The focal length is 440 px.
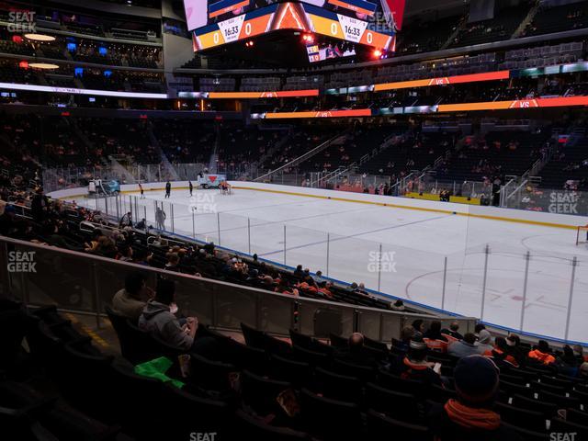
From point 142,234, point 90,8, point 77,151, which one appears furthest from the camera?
point 90,8

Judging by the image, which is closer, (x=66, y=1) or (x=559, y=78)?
(x=559, y=78)

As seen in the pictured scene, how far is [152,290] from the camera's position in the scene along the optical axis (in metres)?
5.27

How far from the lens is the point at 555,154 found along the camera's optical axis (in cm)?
2714

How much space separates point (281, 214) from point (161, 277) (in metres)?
19.0

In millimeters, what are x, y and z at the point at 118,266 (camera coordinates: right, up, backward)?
(-2034, -536, -5113)

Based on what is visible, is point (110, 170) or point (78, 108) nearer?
point (110, 170)

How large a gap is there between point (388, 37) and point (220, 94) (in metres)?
28.5

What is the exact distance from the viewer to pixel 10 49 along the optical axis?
40562 mm

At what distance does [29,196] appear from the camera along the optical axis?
18375 mm

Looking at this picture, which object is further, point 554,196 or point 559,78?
point 559,78

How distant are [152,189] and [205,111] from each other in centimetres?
1873

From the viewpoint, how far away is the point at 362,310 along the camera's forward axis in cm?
734

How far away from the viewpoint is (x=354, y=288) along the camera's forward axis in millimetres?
10914

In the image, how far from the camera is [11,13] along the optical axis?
3572 centimetres

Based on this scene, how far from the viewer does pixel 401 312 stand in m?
8.31

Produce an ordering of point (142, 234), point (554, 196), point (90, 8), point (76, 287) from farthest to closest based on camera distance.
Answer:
point (90, 8), point (554, 196), point (142, 234), point (76, 287)

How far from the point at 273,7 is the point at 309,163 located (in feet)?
70.8

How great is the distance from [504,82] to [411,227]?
22.6 m

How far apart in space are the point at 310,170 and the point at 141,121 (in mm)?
22964

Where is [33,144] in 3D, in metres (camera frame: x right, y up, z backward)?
(-21.13, 6.15, -35.88)

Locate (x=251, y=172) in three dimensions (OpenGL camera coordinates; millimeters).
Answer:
(-3994, 4510, -41344)

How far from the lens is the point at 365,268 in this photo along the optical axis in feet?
45.2
